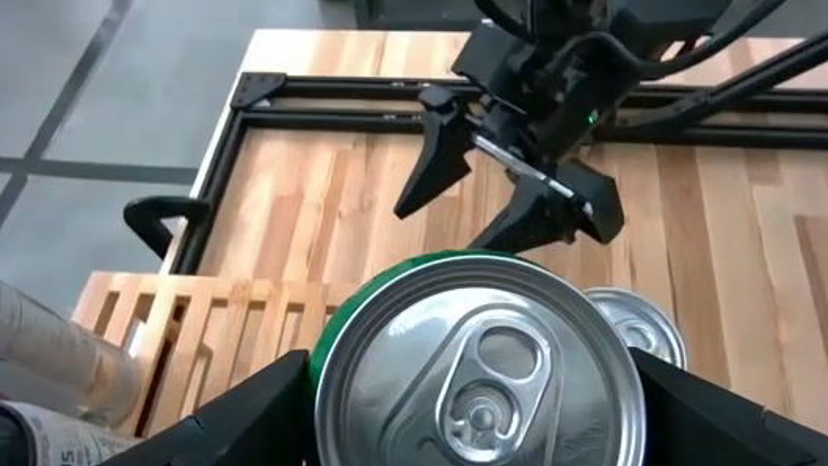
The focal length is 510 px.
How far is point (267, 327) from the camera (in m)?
0.330
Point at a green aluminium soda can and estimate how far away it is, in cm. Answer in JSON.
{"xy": [479, 413], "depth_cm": 9.0}
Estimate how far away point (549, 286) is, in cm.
9.7
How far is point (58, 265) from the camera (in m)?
1.604
